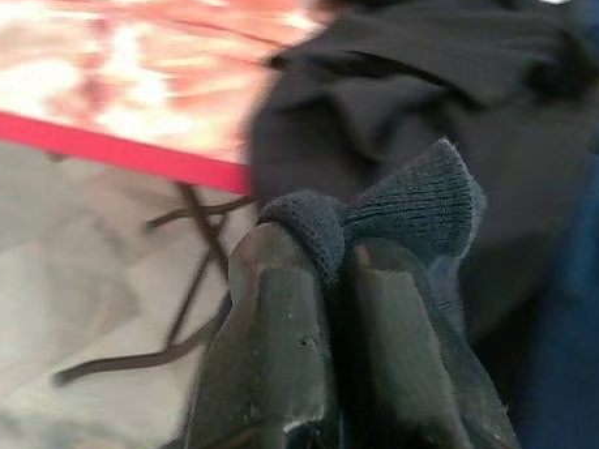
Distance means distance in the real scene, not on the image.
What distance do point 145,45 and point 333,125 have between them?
0.473ft

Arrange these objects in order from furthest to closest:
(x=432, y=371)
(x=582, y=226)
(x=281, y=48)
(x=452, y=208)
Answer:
(x=281, y=48), (x=582, y=226), (x=452, y=208), (x=432, y=371)

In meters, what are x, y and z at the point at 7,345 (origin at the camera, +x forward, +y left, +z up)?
(0.908, 0.506, -0.209)

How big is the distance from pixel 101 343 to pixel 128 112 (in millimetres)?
782

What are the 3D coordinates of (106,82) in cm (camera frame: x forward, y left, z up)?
(27.4, 10.2, 7.5)

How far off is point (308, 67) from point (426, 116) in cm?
6.8

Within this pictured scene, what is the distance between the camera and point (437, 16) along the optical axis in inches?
13.02

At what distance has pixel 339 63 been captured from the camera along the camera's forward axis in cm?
27.0

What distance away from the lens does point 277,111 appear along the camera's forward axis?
24.9cm

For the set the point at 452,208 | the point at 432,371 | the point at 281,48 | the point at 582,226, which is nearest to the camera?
the point at 432,371

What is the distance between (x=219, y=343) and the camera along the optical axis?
0.067 m

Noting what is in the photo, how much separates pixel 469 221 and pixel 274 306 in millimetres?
49

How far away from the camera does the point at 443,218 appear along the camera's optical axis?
97 mm

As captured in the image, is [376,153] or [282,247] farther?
[376,153]

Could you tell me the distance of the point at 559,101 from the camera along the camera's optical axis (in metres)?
0.261

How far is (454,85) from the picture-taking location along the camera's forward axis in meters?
0.252

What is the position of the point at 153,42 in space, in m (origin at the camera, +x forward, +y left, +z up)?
(0.316, 0.089, 0.111)

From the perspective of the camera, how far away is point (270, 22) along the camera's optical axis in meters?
0.367

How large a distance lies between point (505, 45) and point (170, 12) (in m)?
0.217

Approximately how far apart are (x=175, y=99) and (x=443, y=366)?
23.7cm

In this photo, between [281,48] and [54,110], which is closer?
[54,110]

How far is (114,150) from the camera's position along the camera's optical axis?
0.810 feet

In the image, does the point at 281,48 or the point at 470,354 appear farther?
the point at 281,48
